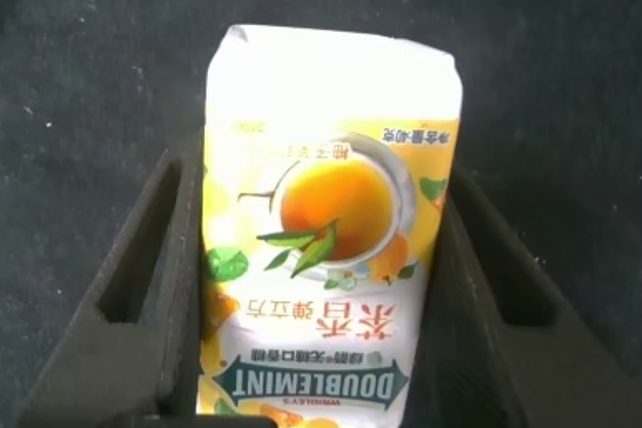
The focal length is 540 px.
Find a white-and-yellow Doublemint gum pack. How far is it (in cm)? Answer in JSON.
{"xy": [331, 104], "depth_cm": 8.4}
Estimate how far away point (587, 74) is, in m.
0.12
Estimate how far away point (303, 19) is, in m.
0.12
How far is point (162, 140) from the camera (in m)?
0.12
